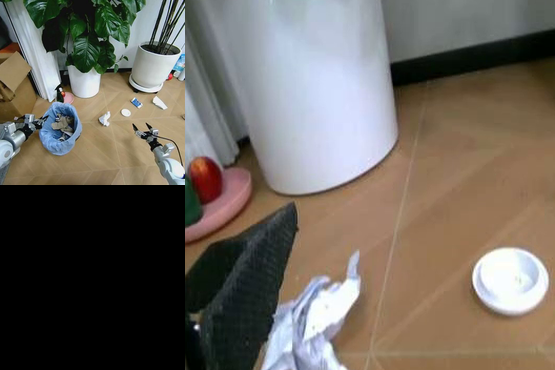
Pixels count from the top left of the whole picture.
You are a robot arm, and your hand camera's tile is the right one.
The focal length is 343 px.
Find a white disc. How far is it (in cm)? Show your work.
Position in the image: (510, 279)
Edges: (472, 281), (549, 281)
Span in the image = 549 − 472 = 77 px
True span ≈ 9.8 cm
Depth = focal length × true span ÷ span in the image = 343 × 9.8 ÷ 77 = 43.7 cm
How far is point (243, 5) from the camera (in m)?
0.61
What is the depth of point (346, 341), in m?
0.46
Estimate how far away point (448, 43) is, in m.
1.11
